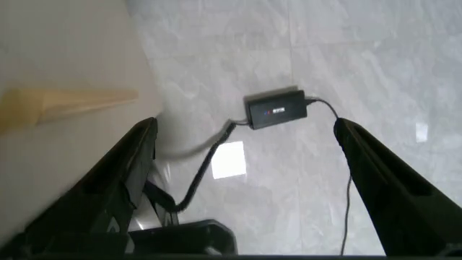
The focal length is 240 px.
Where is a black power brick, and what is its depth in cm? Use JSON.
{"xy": [275, 109], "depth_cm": 81.7}
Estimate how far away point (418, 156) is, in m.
1.03
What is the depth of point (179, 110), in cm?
79.6
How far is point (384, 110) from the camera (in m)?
0.95
